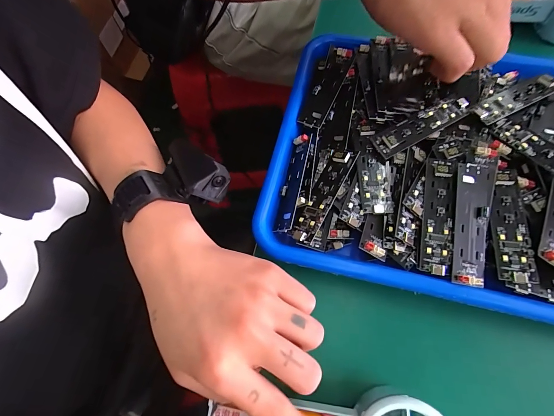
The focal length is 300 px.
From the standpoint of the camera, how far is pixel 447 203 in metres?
0.233

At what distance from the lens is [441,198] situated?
0.235 metres

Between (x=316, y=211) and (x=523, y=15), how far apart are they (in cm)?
34.2

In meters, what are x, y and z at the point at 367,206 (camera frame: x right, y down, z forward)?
(0.073, -0.001, 0.239)

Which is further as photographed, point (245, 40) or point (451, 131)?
point (245, 40)

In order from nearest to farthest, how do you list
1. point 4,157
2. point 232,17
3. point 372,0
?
point 4,157 → point 372,0 → point 232,17

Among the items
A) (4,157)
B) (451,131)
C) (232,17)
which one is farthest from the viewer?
(232,17)

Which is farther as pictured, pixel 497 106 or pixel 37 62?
pixel 497 106

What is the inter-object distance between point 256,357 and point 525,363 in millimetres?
219

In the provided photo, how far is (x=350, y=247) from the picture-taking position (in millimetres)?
253

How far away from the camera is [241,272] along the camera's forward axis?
0.648 feet

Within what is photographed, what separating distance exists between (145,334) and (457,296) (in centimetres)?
30.9

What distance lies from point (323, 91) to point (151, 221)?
199mm

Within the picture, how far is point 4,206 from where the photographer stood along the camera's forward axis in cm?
21.9

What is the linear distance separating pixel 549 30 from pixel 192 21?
19.23 inches

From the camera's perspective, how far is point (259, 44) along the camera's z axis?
1.619 ft

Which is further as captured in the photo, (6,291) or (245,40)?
(245,40)

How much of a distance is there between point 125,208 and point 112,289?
0.145 meters

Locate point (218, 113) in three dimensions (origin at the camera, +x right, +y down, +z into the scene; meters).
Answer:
(-0.159, -0.259, 0.811)

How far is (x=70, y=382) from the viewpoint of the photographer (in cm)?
28.4

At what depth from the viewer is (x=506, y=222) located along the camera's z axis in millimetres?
226

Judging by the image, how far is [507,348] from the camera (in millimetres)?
235

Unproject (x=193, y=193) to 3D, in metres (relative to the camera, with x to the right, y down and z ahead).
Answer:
(-0.064, -0.011, 0.228)
